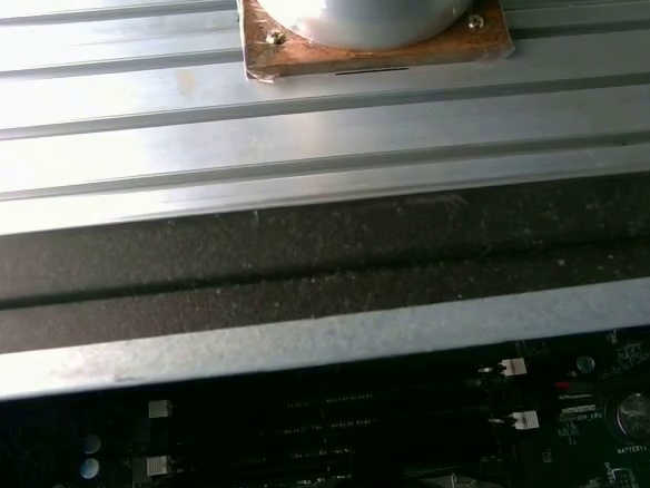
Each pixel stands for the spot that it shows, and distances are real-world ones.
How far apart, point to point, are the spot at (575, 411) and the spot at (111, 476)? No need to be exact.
20 cm

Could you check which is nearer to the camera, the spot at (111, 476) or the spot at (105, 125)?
Going with the spot at (111, 476).

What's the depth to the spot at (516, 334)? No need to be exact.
I'd say 5 cm.

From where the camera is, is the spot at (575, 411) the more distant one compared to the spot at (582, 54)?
No.

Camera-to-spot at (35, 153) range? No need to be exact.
It's about 24 cm away.

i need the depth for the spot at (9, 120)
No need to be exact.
Somewhere near 25 cm.

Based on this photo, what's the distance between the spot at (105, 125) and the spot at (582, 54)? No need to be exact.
Around 29 cm.

